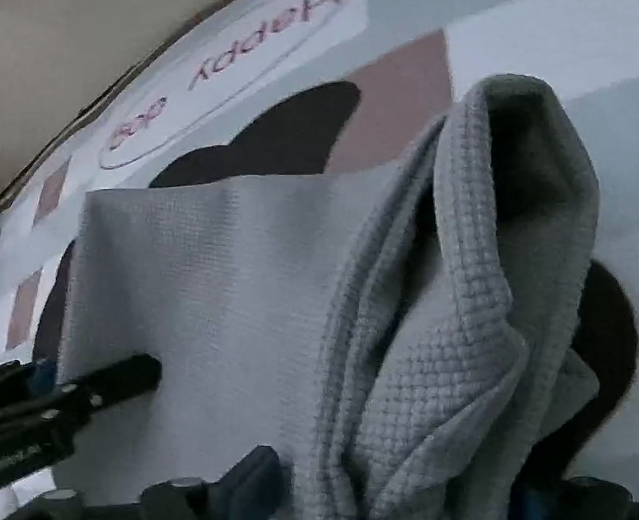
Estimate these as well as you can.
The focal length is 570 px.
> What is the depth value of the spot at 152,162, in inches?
approximately 15.5 in
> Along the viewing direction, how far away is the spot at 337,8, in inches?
approximately 12.3 in
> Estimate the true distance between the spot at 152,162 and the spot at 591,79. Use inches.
approximately 11.7 in
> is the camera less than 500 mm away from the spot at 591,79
yes
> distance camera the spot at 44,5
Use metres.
approximately 0.441 m
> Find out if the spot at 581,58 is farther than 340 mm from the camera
no
